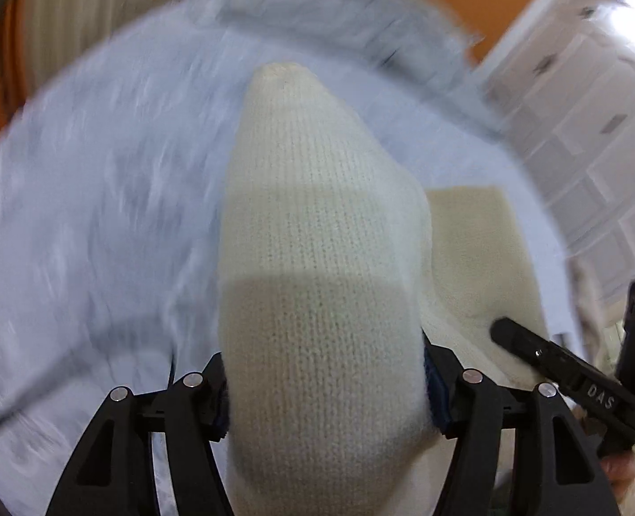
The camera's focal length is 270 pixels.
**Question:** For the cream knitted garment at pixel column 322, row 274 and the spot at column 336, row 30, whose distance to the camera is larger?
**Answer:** spot at column 336, row 30

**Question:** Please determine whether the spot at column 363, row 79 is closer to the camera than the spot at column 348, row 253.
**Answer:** No

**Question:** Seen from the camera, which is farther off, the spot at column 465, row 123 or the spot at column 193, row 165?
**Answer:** spot at column 465, row 123

